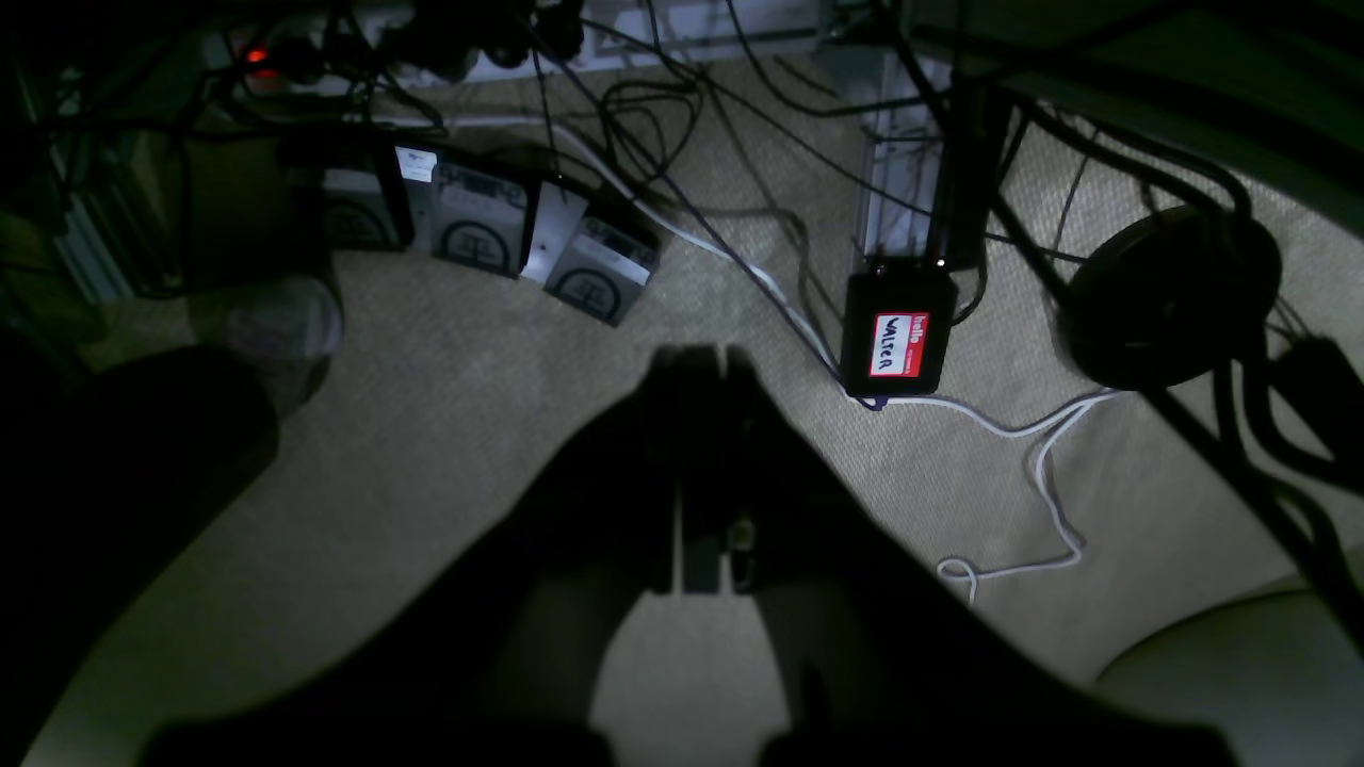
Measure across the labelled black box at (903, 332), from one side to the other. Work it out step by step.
Physical size ~ 10.1 cm
Edges: (844, 327), (947, 336)
Apparent size = sqrt((947 - 844)**2 + (336 - 327)**2) = 103 px
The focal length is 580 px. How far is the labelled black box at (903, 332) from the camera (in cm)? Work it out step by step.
Distance = focal length * physical size / apparent size = 580 * 10.1 / 103 = 56.9 cm
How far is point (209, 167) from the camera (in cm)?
57.8
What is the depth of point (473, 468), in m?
0.82
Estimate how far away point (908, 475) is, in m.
0.83
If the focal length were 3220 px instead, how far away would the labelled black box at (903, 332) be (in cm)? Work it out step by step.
Distance = focal length * physical size / apparent size = 3220 * 10.1 / 103 = 315.7 cm
